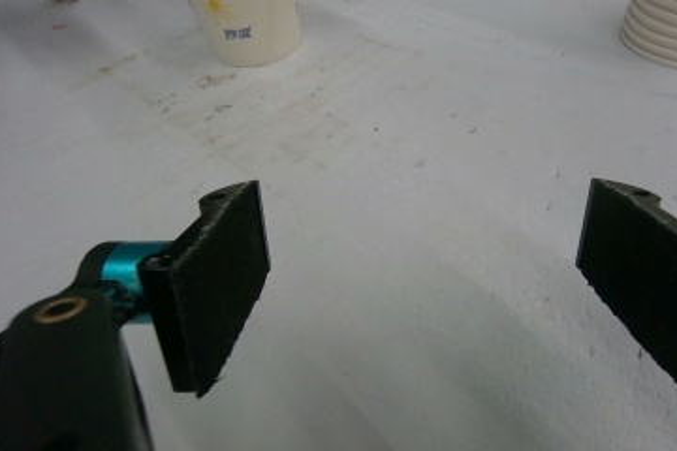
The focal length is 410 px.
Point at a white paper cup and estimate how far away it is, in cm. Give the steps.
Position in the image: (251, 27)
Endpoints: (207, 33), (299, 33)
Span in the image = 299 − 207 = 92 px
Physical span ≈ 5.1 cm
Depth = focal length × physical span ÷ span in the image = 410 × 5.1 ÷ 92 = 22.7 cm
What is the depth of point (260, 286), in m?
0.100
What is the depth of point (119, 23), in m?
0.292
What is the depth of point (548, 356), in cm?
11.5
